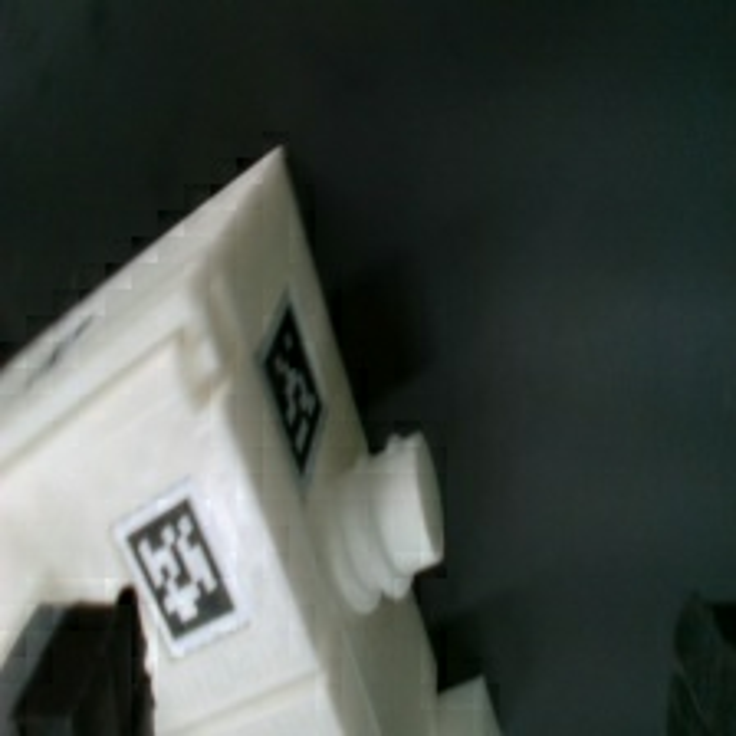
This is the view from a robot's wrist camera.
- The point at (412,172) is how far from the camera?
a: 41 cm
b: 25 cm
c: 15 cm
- c
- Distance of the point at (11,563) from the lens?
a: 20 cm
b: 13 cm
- b
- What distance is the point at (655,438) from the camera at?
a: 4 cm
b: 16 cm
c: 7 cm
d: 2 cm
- b
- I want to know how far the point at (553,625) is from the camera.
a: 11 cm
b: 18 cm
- b
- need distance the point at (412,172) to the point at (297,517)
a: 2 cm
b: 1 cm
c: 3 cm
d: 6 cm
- d
